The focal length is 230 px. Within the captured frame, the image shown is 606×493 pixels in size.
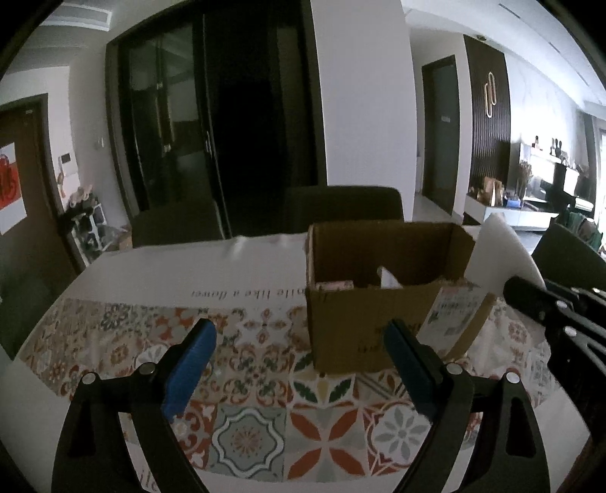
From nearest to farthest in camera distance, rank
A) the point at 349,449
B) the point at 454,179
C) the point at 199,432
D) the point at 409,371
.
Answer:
1. the point at 409,371
2. the point at 349,449
3. the point at 199,432
4. the point at 454,179

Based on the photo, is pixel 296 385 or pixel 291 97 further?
pixel 291 97

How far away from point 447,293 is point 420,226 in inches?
5.73

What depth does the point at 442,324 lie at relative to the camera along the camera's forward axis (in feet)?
0.729

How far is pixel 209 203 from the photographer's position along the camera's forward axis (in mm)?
685

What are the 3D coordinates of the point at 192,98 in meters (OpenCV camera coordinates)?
(-0.724, -1.071, 1.171)

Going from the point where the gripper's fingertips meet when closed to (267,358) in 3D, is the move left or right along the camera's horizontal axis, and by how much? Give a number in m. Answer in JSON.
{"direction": "left", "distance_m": 0.047}

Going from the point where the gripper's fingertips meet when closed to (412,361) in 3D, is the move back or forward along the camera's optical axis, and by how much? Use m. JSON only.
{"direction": "back", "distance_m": 0.052}

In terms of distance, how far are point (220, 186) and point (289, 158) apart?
51.5cm

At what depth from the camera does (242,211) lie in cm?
162.6

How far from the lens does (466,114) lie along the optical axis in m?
1.701

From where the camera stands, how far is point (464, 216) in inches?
86.73

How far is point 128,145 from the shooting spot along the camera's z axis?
127.4 centimetres

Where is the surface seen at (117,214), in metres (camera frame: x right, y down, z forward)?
(-1.513, -0.360, 1.463)

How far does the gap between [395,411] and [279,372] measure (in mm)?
164

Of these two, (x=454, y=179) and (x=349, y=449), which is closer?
(x=349, y=449)

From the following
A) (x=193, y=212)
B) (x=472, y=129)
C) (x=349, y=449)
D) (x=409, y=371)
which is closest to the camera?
(x=409, y=371)

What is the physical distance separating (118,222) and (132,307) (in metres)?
1.615

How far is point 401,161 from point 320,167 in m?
0.524

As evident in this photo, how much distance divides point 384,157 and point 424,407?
57.86 inches

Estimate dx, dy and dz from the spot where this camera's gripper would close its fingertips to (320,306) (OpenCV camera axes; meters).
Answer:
(0.019, 0.010, 0.083)

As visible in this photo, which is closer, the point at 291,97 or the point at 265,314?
the point at 265,314

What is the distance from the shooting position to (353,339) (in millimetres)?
238

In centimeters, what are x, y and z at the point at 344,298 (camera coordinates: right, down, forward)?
(4.0, 3.6, 20.6)

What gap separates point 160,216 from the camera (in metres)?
0.688

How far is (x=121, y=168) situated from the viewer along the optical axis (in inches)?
50.96

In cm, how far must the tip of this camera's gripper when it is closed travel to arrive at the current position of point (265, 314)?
27.8
